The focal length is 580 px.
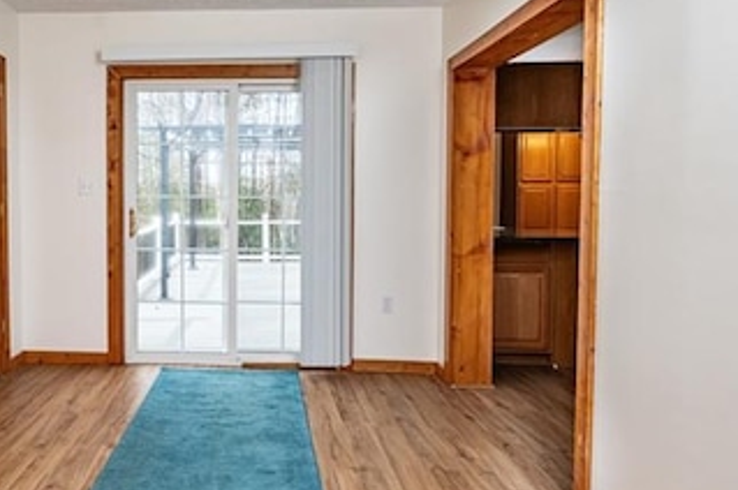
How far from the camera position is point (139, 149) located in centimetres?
375

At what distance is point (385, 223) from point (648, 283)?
215 centimetres

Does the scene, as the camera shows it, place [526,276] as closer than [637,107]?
No

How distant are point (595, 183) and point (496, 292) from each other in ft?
6.98

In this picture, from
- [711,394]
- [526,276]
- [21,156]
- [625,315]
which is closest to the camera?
[711,394]

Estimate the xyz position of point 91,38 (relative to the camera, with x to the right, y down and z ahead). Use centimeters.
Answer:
(-190, -143, 354)

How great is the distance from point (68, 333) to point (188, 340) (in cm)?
85

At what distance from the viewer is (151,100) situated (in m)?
3.75

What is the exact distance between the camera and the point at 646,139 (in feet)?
6.66

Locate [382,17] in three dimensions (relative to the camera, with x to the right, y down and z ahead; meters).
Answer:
(0.05, -1.53, 3.93)

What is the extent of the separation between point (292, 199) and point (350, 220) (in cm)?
43

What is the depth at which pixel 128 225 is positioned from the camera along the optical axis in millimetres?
3732

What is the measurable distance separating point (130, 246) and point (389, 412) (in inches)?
78.9

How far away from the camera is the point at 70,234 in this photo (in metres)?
3.63

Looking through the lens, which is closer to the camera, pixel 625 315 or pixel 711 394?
pixel 711 394

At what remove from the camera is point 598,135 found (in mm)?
2273

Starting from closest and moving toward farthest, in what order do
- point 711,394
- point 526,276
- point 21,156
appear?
point 711,394, point 21,156, point 526,276

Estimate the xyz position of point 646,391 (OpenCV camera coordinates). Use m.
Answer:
(0.80, 0.44, 2.08)

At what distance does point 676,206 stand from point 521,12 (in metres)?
1.29

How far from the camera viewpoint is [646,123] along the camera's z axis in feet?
6.65

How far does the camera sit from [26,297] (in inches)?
141

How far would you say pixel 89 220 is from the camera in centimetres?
365

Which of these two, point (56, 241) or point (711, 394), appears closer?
point (711, 394)
